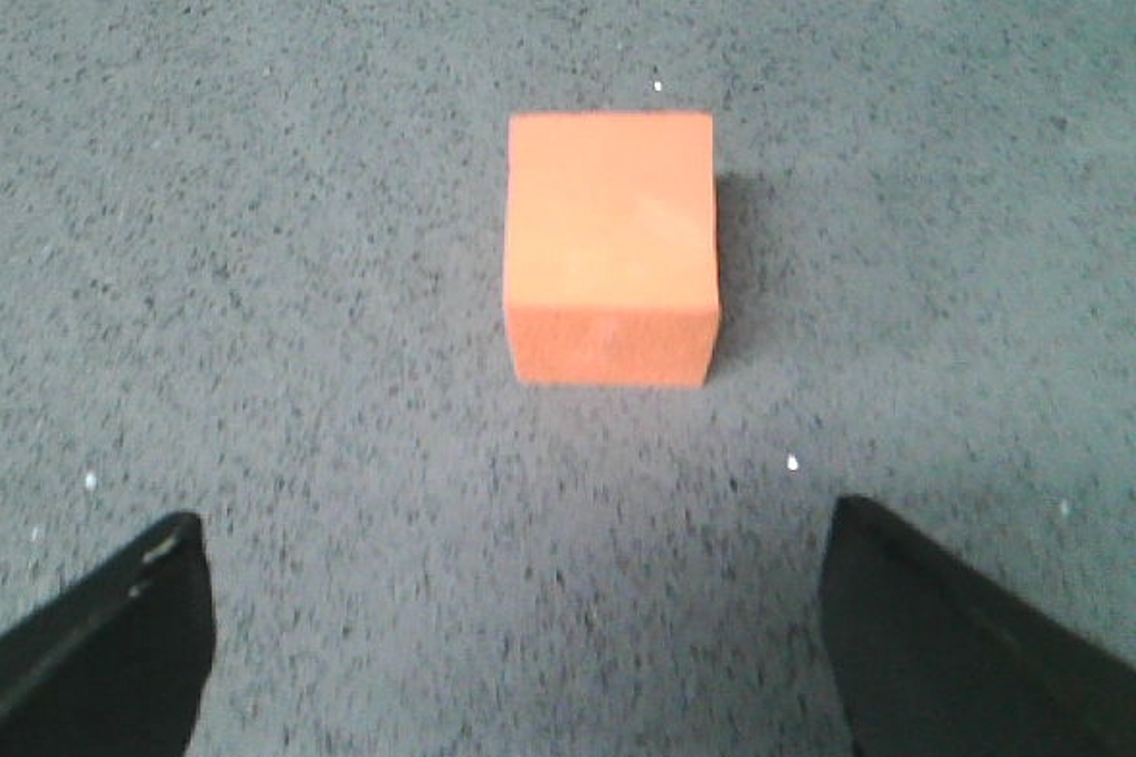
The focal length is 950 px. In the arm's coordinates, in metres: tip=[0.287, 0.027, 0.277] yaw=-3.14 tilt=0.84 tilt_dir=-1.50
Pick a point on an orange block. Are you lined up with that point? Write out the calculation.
Orange block: at (611, 301)
Going straight down, the gripper lands at: (587, 711)
Error right in the picture ≈ 0.013 m
Error up in the picture ≈ 0.095 m
Picture right, in the arm's axes = (cos(yaw), sin(yaw)) = (cos(-3.14), sin(-3.14)) = (-1.000, -0.002)
Picture up, in the arm's axes = (-sin(yaw), cos(yaw)) = (0.002, -1.000)
Move = error right × picture right + error up × picture up = 0.013 × (-1.000, -0.002) + 0.095 × (0.002, -1.000) = (-0.013, -0.095) m
Target = tip + move = (0.287, 0.027) + (-0.013, -0.095) = (0.274, -0.068) m
Distance to move = √((-0.013)² + (-0.095)²) = 0.096 m
Lined up (within 0.02 m)? 0.096 ≥ 0.02, so no
